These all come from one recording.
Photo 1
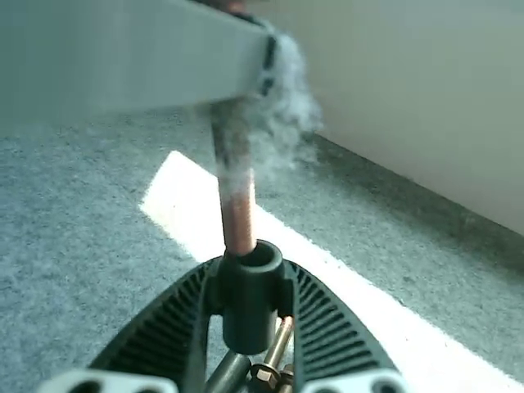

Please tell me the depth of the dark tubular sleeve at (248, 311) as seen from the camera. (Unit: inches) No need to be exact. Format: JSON {"estimate_in": 4}
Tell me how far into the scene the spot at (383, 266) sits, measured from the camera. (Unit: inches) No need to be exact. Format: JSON {"estimate_in": 13}
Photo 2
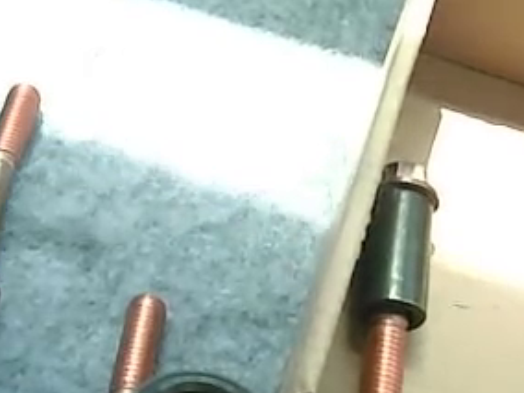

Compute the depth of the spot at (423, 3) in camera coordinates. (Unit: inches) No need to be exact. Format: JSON {"estimate_in": 8}
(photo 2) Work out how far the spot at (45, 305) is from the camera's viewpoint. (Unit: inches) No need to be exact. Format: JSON {"estimate_in": 8}
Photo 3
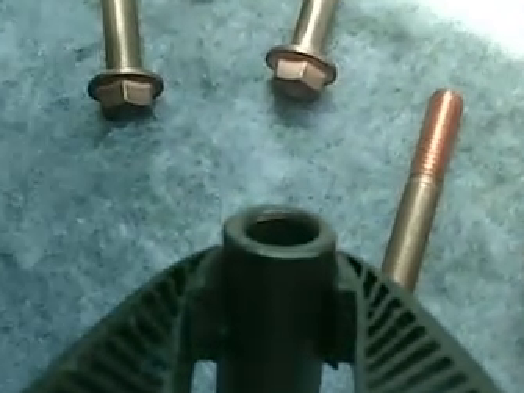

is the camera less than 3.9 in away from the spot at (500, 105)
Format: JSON {"estimate": false}
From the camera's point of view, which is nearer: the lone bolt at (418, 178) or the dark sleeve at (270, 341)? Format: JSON {"estimate": "dark sleeve"}
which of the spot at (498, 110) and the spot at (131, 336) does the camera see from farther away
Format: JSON {"estimate": "spot at (498, 110)"}
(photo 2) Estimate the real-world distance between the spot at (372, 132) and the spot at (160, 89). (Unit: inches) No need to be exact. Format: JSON {"estimate_in": 3}
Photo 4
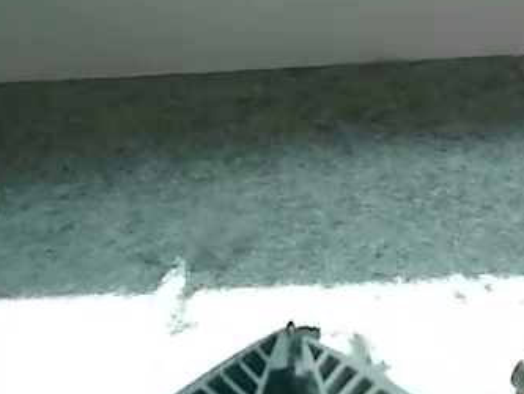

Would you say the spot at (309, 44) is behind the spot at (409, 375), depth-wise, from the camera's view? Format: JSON {"estimate": true}
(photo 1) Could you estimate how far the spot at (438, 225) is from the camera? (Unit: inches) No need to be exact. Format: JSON {"estimate_in": 16}
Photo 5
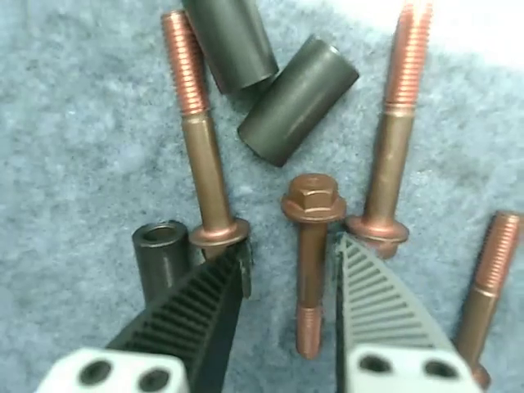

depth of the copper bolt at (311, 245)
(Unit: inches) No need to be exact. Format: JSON {"estimate_in": 5}
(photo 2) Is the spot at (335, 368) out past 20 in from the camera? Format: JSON {"estimate": false}
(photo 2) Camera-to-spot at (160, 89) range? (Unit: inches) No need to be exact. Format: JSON {"estimate_in": 10}
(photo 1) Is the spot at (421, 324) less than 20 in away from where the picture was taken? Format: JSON {"estimate": true}
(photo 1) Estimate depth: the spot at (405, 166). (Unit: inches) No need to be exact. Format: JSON {"estimate_in": 19}
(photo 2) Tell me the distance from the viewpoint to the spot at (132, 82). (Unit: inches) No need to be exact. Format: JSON {"estimate_in": 10}
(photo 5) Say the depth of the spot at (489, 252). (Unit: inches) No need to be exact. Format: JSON {"estimate_in": 5}
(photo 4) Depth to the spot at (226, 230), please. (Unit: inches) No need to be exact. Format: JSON {"estimate_in": 13}
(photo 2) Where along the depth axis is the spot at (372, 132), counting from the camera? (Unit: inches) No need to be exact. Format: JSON {"estimate_in": 7}
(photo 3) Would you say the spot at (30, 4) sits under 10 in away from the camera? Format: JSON {"estimate": true}
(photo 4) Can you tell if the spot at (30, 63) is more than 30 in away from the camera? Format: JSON {"estimate": false}
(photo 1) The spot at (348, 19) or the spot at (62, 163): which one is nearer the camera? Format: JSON {"estimate": "spot at (62, 163)"}
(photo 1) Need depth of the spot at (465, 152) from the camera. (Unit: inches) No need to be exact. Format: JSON {"estimate_in": 17}
